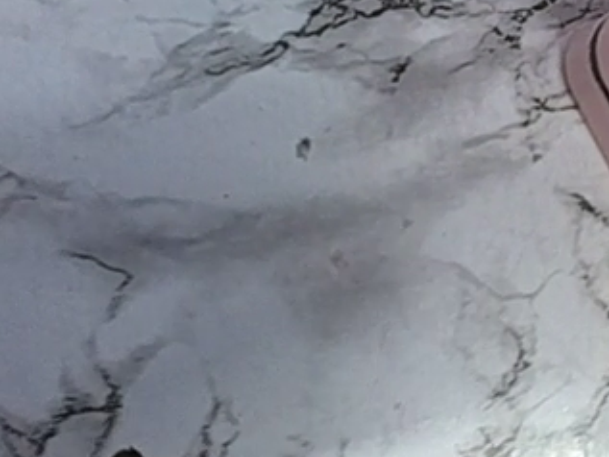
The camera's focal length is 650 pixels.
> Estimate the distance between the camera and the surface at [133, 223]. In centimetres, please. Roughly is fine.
15
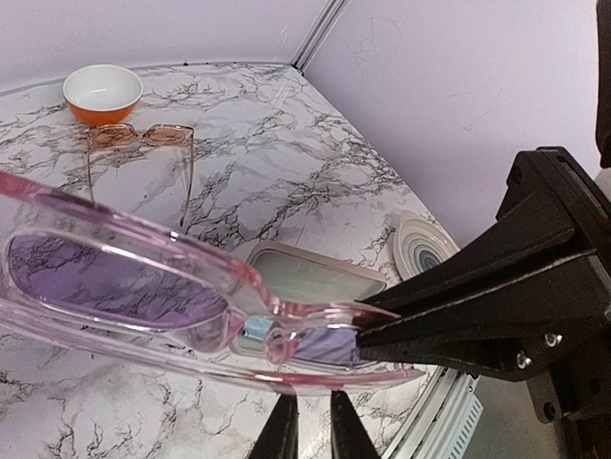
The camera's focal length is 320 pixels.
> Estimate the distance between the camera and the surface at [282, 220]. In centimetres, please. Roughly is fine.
45
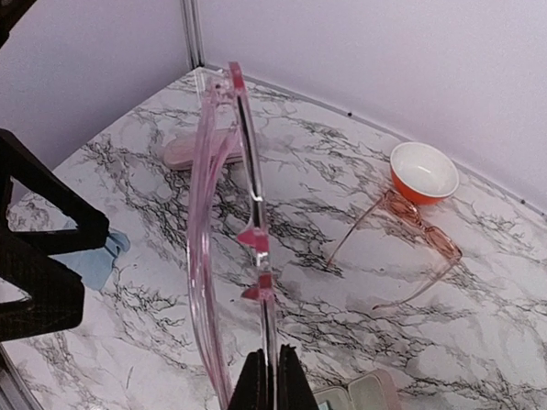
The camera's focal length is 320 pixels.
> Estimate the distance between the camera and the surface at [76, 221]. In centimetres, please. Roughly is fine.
13
